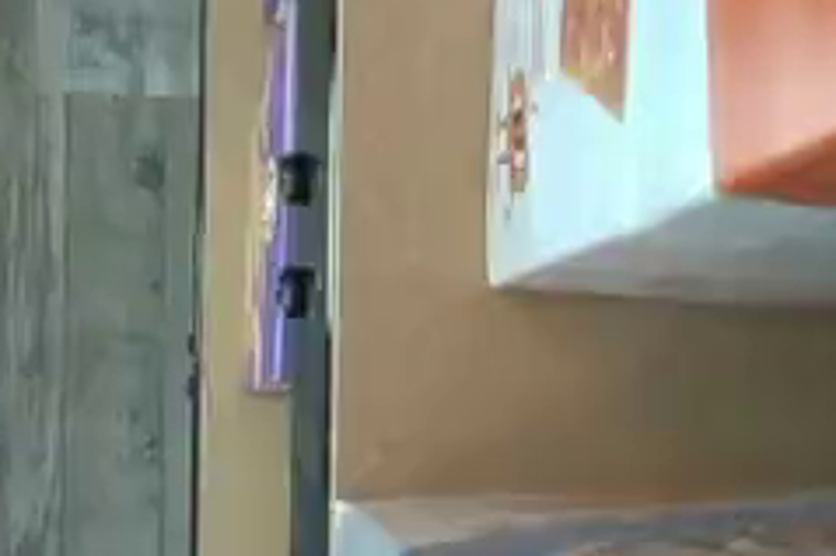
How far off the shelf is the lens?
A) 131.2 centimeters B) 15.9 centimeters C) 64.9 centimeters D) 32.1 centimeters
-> D
